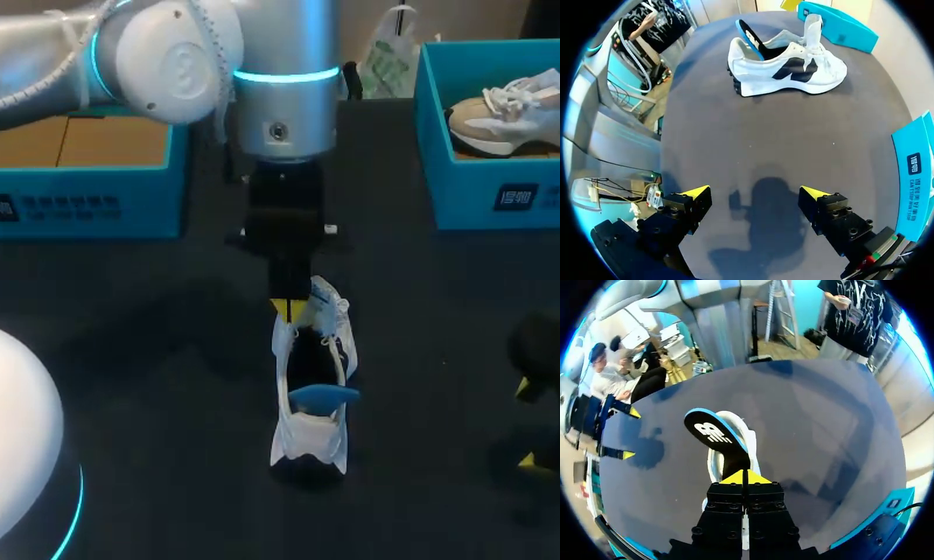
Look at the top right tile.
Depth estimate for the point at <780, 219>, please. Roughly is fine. 19 centimetres
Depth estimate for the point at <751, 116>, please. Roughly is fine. 25 centimetres
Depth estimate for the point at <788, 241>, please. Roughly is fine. 17 centimetres
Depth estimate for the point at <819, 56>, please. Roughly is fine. 17 centimetres
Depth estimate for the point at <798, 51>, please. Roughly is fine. 16 centimetres
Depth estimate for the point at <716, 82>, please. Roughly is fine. 29 centimetres
